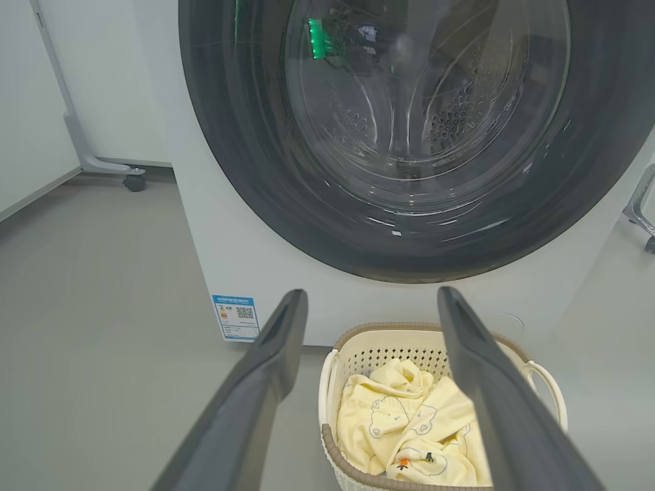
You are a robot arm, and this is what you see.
| washing machine door visible | YES. |
| basket in frame | YES. |
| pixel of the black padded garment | Black padded garment not found. |
| clothes (x, y) | column 399, row 416 |
